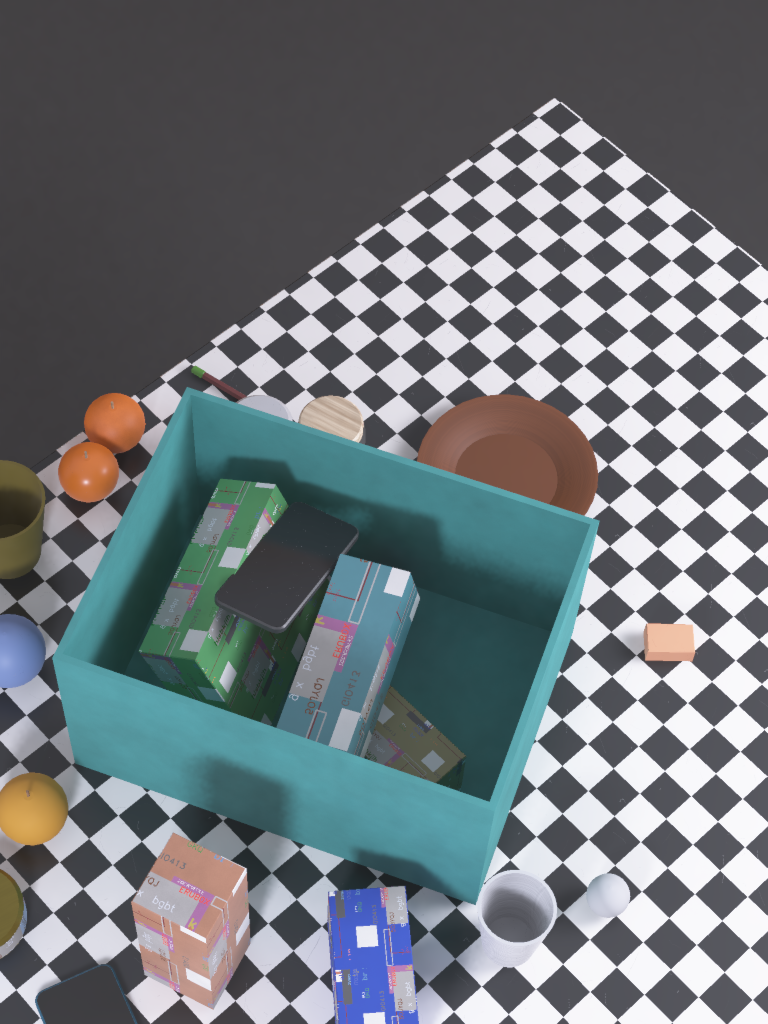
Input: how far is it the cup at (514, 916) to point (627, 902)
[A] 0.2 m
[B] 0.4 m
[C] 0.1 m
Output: [C] 0.1 m
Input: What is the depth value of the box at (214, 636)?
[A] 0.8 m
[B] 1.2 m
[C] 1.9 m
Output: [C] 1.9 m
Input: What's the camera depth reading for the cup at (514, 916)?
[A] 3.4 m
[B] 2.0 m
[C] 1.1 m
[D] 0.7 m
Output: [B] 2.0 m
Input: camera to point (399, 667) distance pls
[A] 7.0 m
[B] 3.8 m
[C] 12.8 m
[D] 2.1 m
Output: [D] 2.1 m
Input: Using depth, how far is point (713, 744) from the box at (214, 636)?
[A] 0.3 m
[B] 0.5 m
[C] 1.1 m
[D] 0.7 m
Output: [B] 0.5 m
